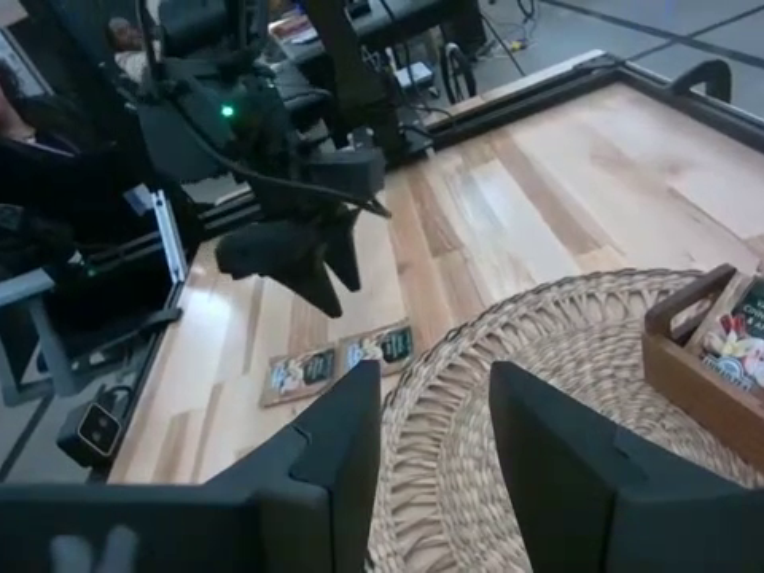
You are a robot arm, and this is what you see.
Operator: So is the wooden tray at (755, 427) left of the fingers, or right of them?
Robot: Hmm, right.
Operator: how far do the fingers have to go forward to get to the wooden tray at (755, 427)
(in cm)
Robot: Approximately 14 cm.
